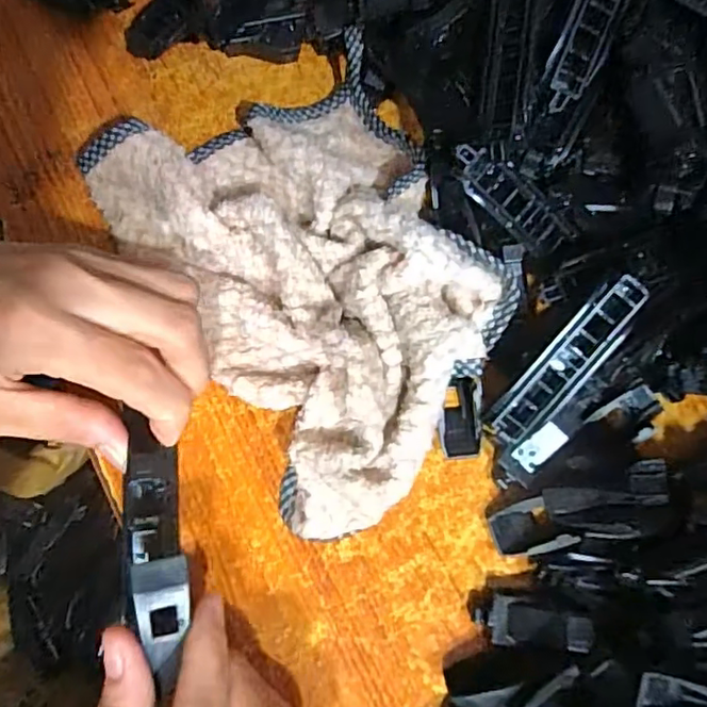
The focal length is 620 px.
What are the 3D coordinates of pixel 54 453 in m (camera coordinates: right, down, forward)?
(-0.280, 0.089, 0.569)

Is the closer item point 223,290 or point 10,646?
point 223,290

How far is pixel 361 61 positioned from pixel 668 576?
0.23m

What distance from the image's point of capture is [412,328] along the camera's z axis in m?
0.23

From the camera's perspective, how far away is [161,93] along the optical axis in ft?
0.88

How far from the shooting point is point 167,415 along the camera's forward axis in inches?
8.18

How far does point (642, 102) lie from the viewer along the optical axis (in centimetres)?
21.3

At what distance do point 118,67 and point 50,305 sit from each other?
0.15 m

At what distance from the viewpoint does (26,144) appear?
0.25 metres

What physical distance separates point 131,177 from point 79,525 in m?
0.47

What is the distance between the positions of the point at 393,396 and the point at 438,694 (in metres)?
0.10

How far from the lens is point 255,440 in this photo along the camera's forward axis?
0.802 feet

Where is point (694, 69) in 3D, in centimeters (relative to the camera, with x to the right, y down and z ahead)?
(11.3, -9.6, 20.4)

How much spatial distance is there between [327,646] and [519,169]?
0.615 ft

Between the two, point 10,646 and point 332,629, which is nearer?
point 332,629

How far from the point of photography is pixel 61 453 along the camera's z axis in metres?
0.58

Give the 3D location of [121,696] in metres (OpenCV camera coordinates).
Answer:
(-0.069, 0.098, 0.189)

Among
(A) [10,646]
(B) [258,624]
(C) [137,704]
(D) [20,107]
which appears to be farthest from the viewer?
(A) [10,646]

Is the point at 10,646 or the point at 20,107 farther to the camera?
the point at 10,646

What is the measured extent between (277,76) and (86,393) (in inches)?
6.80

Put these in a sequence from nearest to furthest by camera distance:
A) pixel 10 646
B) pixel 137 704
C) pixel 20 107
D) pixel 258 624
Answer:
pixel 137 704, pixel 258 624, pixel 20 107, pixel 10 646

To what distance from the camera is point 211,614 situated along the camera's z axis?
0.673 ft

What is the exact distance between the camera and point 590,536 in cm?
24.0
